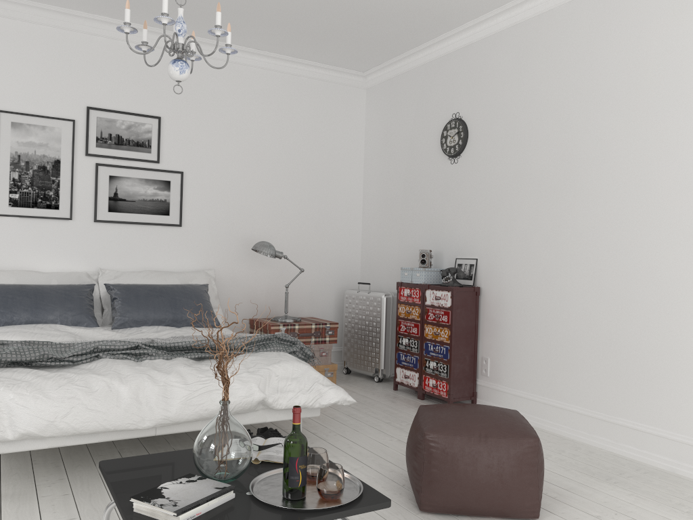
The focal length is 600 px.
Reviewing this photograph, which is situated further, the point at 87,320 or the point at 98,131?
the point at 98,131

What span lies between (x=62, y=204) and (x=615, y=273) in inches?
163

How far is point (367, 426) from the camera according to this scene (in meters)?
4.02

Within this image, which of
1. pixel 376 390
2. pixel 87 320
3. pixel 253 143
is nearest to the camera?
pixel 87 320

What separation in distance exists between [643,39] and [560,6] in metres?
0.75

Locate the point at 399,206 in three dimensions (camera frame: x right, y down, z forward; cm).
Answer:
(50, -50, 567)

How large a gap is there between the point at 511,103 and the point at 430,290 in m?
1.54

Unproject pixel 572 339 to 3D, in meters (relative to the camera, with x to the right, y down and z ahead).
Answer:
(1.48, 0.52, 3.93)

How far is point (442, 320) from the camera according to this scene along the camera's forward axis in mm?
4640

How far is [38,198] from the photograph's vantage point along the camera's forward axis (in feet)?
15.6

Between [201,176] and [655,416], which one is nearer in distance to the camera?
[655,416]

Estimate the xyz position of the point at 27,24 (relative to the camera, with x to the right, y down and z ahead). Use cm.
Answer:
(-249, -184, 469)

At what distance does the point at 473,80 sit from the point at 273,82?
1.96m

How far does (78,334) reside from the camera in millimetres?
4115

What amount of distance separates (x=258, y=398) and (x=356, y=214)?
11.0 ft

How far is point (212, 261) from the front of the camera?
5464mm

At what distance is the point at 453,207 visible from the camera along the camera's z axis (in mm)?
4996

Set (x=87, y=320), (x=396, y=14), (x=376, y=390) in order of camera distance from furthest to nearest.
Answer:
(x=376, y=390) > (x=396, y=14) > (x=87, y=320)

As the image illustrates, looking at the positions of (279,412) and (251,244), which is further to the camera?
(251,244)

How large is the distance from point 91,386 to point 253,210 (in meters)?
3.01

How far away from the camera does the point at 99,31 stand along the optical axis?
493cm

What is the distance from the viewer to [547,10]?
417 cm

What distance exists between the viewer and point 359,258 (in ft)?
20.5
